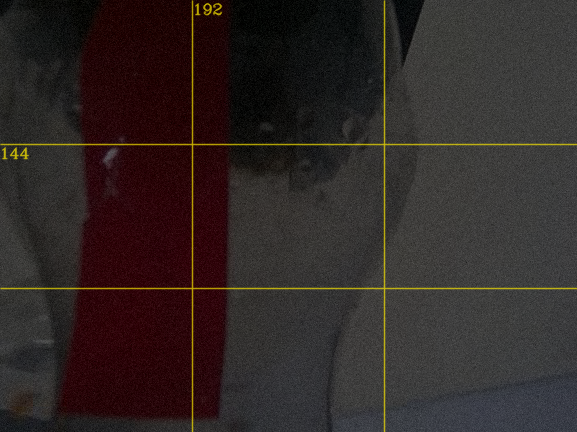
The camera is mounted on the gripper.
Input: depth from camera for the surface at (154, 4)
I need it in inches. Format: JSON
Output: {"result_in": 2}
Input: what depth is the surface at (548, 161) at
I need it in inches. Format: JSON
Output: {"result_in": 8}
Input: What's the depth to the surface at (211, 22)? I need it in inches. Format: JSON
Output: {"result_in": 2}
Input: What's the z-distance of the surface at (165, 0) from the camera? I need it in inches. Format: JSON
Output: {"result_in": 2}
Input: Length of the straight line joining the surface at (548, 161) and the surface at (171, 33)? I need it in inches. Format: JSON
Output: {"result_in": 8}
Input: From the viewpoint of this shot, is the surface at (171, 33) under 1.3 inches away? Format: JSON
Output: {"result": false}
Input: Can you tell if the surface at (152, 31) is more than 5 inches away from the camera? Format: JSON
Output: {"result": false}
